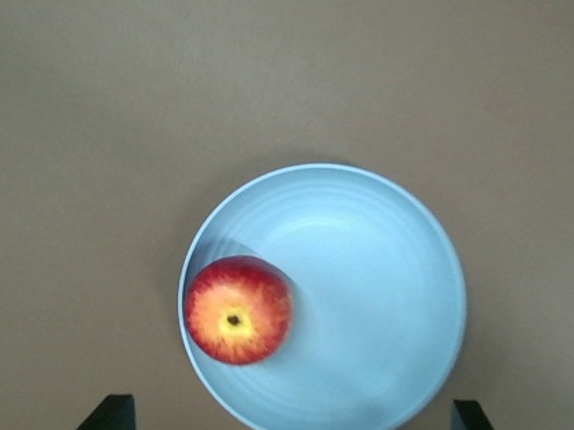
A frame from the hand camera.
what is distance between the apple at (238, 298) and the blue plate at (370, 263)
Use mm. around 103 millimetres
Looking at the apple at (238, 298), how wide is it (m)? around 0.070 metres
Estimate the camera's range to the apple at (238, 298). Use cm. around 33.8 centimetres
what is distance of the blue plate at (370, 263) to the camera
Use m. around 0.388 metres
